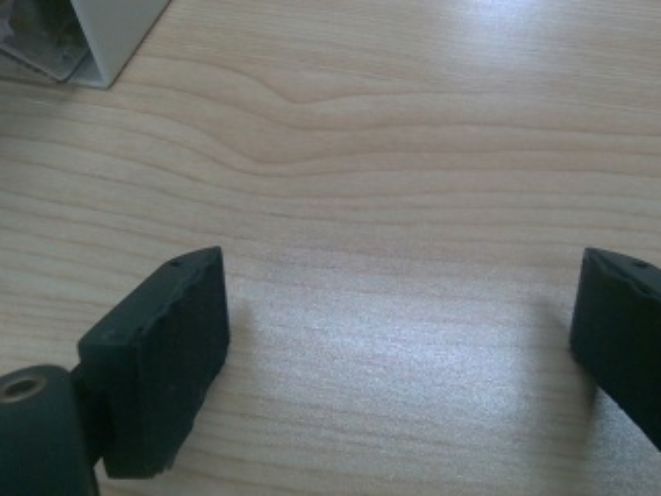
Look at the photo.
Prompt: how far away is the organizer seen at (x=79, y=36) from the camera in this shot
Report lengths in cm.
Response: roughly 14 cm

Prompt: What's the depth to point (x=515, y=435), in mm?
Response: roughly 93 mm

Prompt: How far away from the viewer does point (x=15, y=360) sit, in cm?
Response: roughly 11 cm

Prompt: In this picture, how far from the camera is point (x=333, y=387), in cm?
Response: roughly 10 cm

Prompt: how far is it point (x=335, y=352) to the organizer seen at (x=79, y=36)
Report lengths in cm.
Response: roughly 12 cm

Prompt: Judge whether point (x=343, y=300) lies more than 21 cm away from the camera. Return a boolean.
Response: false

